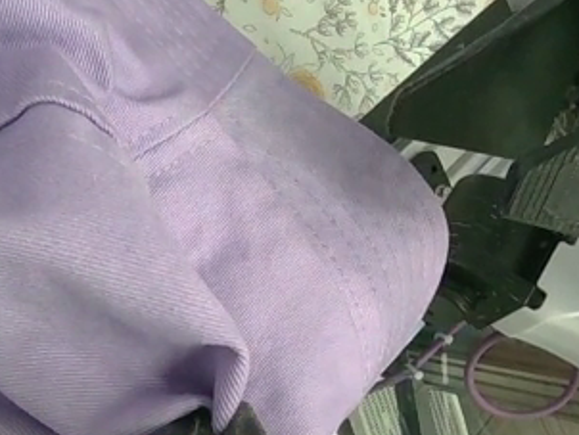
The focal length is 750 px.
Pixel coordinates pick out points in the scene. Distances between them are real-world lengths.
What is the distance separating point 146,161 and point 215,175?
0.068 feet

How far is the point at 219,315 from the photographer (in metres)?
0.13

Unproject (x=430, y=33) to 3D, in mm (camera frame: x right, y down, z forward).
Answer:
(110, -143, 620)

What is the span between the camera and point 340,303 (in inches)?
7.59

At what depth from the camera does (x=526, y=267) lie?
0.44m

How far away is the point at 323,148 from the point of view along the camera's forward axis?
0.692 ft

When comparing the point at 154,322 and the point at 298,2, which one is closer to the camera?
the point at 154,322

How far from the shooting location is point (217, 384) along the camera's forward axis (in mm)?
128

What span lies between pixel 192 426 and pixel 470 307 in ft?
1.17

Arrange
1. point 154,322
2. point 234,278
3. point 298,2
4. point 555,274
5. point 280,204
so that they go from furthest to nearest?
1. point 298,2
2. point 555,274
3. point 280,204
4. point 234,278
5. point 154,322

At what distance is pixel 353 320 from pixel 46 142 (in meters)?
0.09

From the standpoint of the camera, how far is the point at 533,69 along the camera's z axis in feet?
0.77

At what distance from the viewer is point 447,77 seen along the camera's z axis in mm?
227

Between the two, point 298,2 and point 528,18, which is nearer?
point 528,18

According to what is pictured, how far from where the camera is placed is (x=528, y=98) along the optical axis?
23.7cm

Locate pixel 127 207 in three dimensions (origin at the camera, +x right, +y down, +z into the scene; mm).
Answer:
(-30, -2, 138)

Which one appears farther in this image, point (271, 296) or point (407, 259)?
point (407, 259)

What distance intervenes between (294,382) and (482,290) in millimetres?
295

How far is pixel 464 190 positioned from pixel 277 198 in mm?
292

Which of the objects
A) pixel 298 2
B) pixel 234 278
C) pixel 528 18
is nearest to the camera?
pixel 234 278

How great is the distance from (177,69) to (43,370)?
0.317 feet

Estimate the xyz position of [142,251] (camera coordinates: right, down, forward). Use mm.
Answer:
(-26, 6, 132)

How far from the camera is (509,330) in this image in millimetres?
458
